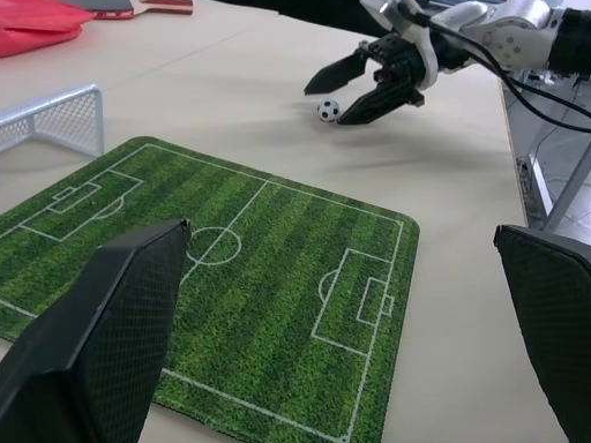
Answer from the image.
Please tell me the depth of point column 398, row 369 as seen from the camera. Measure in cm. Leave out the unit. 21
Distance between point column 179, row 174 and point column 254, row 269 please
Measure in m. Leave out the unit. 0.11
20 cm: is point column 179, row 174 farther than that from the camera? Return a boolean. true
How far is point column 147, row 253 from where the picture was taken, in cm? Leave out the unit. 8
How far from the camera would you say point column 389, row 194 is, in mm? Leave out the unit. 343
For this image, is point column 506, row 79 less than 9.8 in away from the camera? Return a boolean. false
